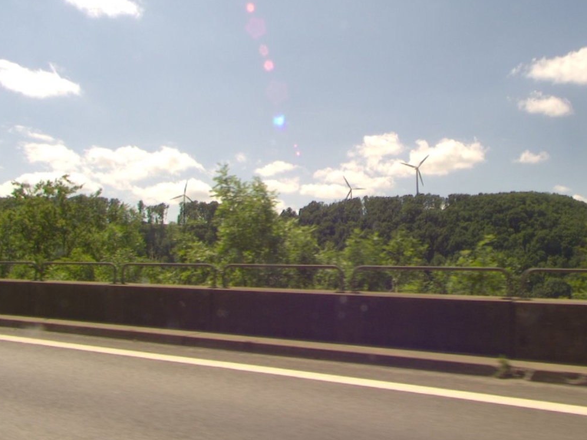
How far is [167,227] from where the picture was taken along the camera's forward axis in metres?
23.7

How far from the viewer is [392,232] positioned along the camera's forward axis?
22.0 metres

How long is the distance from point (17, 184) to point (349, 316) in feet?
86.7

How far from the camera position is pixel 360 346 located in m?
8.25

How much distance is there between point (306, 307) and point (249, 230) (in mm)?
6541

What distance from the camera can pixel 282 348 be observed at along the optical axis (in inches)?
326

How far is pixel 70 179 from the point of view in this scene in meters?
30.4

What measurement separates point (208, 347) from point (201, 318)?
3.34 ft

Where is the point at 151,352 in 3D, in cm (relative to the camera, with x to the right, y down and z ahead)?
(-215, 194, 884)

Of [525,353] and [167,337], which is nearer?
[525,353]

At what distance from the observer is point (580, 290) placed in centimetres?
2056

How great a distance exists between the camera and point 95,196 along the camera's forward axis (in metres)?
27.9

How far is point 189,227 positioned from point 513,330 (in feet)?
53.9

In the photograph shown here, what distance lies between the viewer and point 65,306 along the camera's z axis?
39.2 ft

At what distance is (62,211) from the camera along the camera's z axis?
27187 mm

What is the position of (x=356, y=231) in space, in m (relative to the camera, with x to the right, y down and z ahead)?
(1.53, 0.27, 14.04)

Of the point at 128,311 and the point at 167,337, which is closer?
the point at 167,337

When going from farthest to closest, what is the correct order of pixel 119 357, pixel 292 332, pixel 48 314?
pixel 48 314 → pixel 292 332 → pixel 119 357

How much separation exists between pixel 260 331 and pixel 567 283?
1696cm

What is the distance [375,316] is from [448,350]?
1154 mm

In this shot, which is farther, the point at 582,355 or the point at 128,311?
the point at 128,311

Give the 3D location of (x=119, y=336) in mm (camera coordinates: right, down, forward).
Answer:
(-2985, 1933, 10070)

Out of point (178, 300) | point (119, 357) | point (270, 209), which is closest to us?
point (119, 357)
